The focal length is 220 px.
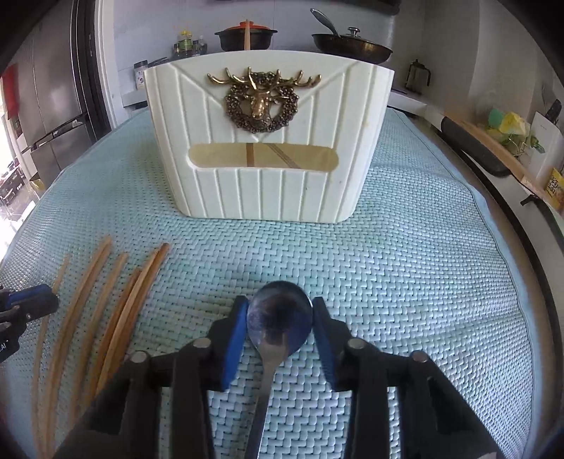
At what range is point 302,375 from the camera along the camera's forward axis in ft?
0.34

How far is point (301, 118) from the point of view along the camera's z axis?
0.345 ft

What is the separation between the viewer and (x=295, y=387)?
0.10 m

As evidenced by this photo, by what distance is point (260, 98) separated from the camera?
91 millimetres

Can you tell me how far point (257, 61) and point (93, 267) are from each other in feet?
0.63

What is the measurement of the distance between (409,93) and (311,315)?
89.7cm

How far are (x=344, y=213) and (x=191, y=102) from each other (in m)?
0.14

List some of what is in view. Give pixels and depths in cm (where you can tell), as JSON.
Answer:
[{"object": "fridge", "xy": [52, 88]}, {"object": "red-lidded pot", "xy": [262, 39]}, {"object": "cream utensil holder", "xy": [264, 148], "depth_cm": 12.1}, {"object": "metal spoon", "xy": [280, 318], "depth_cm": 10.8}, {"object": "frying pan", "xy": [348, 45]}, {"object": "cutting board", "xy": [494, 148]}]

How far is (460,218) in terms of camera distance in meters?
0.20

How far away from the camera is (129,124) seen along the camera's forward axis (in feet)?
1.25

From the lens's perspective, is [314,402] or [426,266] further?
[426,266]

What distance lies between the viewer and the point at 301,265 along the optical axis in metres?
0.15

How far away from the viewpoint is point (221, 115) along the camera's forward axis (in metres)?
0.10

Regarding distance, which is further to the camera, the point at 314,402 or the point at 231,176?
the point at 231,176

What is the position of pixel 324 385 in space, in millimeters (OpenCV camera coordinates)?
(25, 77, 99)

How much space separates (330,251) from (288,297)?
5.9 centimetres

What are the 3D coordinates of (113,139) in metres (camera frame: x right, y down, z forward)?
(-0.351, -0.221, 0.320)

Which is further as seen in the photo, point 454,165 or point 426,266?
point 454,165
